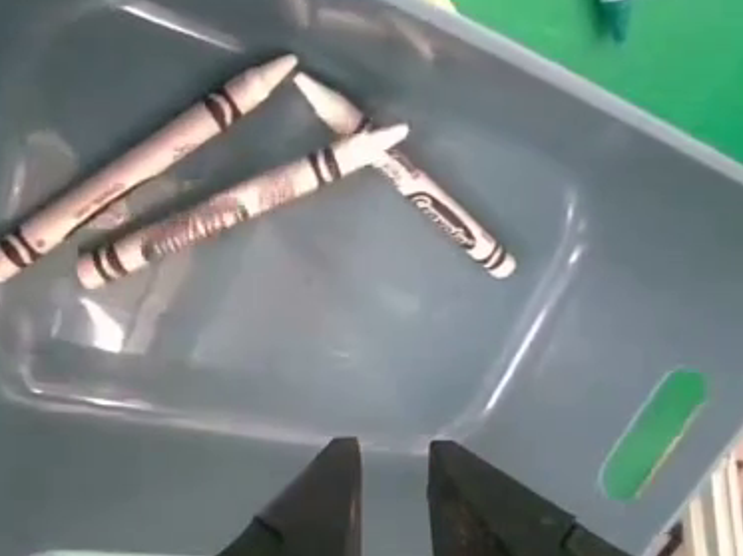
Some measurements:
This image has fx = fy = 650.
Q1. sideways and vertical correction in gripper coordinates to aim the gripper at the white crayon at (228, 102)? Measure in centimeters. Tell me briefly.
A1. Go 3.7 cm left and 5.9 cm up.

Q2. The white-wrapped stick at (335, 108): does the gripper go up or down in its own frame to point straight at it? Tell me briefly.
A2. Move up.

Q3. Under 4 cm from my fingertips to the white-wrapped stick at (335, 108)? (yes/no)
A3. No

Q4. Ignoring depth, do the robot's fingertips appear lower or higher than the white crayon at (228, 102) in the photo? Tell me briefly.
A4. The robot's fingertips are lower in the photo.

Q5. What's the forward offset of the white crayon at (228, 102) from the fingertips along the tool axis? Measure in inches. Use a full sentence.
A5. Along the gripper's pointing direction, the white crayon at (228, 102) lies ahead of the fingertips by 2.7 in.

